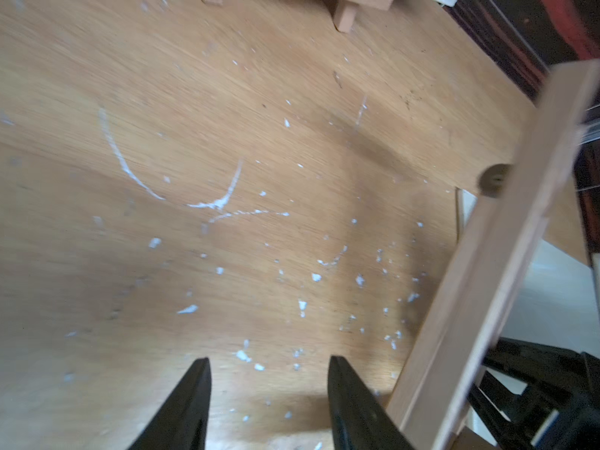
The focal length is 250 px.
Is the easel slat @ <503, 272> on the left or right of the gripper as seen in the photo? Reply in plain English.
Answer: Compared with the jaws, the easel slat @ <503, 272> is off to the right.
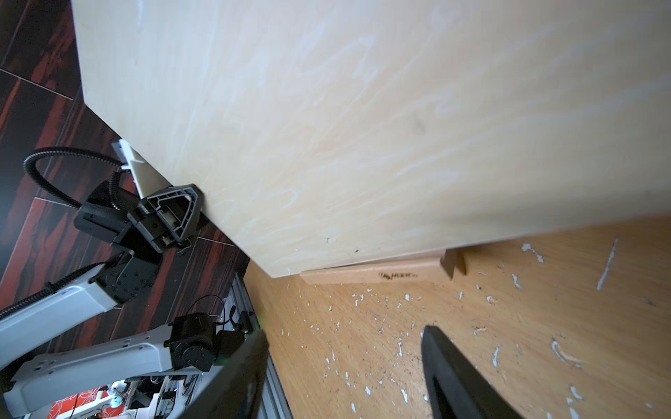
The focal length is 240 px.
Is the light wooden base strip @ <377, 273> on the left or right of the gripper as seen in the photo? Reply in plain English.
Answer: Compared with the jaws, the light wooden base strip @ <377, 273> is off to the right.
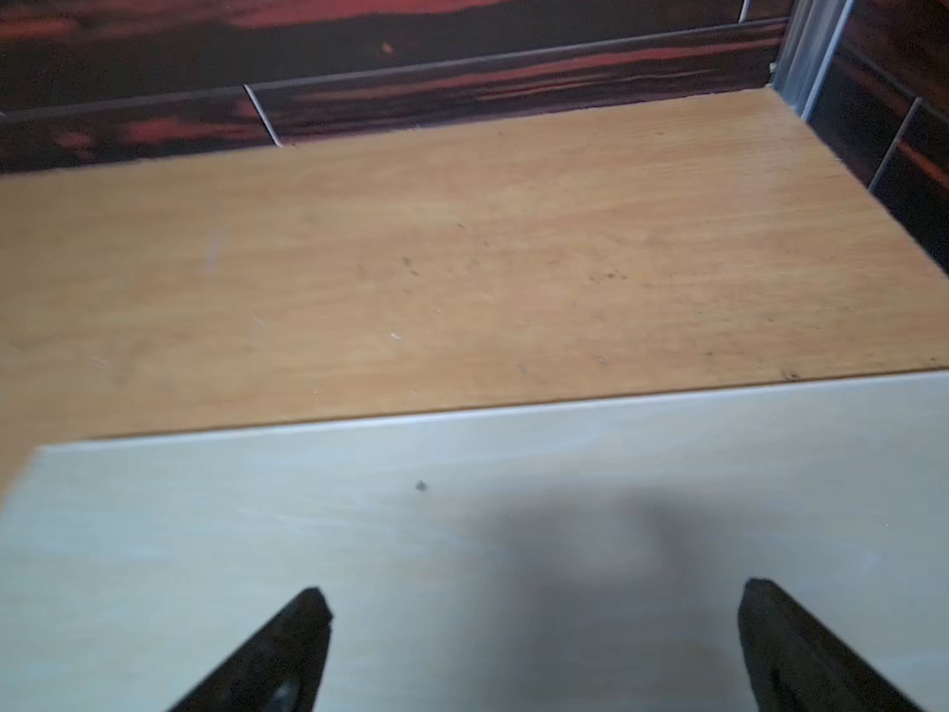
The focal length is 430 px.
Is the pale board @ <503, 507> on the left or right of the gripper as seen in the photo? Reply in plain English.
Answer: Compared with the jaws, the pale board @ <503, 507> is off to the left.
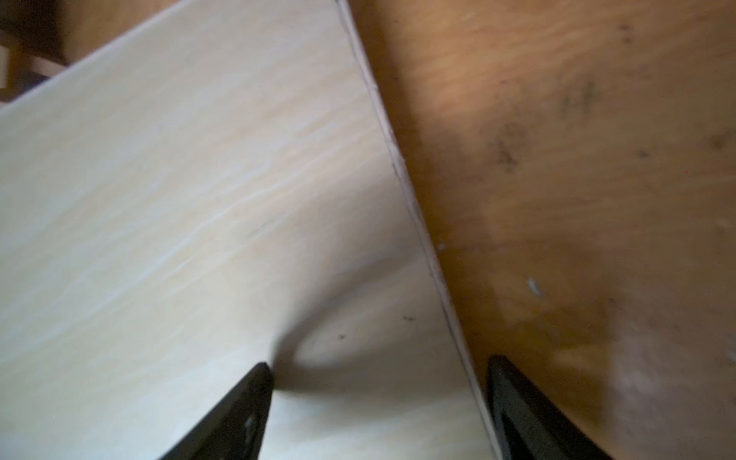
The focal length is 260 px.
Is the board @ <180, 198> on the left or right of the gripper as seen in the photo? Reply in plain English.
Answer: Compared with the jaws, the board @ <180, 198> is off to the left.
